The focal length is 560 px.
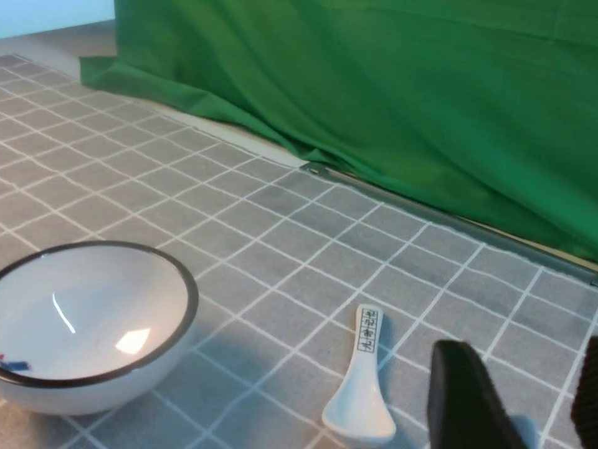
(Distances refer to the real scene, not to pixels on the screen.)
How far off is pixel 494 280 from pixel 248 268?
18.3cm

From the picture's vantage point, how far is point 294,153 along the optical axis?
1.874 ft

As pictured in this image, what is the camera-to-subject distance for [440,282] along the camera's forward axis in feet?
1.35

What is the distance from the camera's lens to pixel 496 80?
1.450 feet

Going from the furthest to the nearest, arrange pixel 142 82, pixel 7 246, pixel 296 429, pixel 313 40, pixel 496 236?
pixel 142 82
pixel 313 40
pixel 496 236
pixel 7 246
pixel 296 429

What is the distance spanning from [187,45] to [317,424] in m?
0.47

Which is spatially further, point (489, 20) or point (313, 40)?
point (313, 40)

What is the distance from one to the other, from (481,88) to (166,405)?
33.3cm

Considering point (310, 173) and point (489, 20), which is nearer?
point (489, 20)

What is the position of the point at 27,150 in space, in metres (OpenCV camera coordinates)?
(-0.252, -0.068, 0.540)

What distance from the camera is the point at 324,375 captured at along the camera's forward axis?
33.2 cm

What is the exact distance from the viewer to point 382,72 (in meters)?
0.50

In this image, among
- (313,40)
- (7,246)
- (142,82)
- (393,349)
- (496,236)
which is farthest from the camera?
(142,82)

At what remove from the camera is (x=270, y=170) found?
0.54m

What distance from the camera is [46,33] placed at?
0.85m

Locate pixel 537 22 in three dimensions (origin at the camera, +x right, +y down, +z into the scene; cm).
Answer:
(17.4, -14.7, 41.0)

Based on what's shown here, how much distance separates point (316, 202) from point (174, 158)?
15.1 cm

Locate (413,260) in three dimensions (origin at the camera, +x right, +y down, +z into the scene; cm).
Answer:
(8.8, 2.8, 43.2)

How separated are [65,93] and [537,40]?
0.51 metres

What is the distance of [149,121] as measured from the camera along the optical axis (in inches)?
24.22

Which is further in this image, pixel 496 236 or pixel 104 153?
pixel 104 153

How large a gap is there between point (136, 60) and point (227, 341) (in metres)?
0.45

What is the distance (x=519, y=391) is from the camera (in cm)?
33.0
